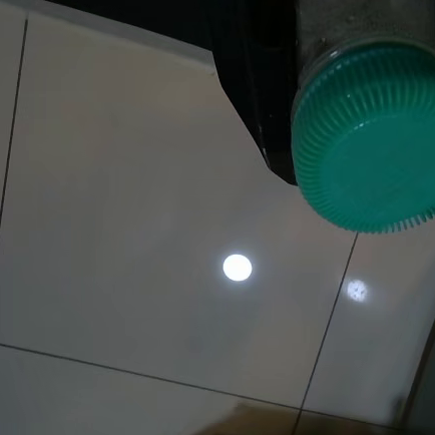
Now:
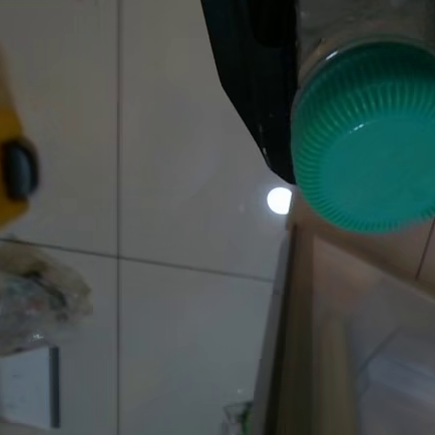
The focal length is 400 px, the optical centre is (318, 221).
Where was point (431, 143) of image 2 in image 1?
on the gripper
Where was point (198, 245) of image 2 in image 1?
[59, 336]
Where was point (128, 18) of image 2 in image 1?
[0, 99]
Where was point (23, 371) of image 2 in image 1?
out of view
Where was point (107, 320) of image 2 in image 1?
out of view
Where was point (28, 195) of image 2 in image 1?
out of view
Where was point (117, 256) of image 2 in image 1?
out of view
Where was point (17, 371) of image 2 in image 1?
out of view
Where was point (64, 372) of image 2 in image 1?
out of view
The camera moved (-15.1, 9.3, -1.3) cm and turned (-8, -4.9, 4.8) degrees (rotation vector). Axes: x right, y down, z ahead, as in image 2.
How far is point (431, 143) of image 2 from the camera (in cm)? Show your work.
Match in image 1: it moves with the camera, so can't triangulate
Depth by eye ≈ 6.5 cm
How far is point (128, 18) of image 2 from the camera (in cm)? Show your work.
Match in image 1: (0, 99)
Lens distortion: too large to triangulate
Depth by eye ≈ 63.4 cm
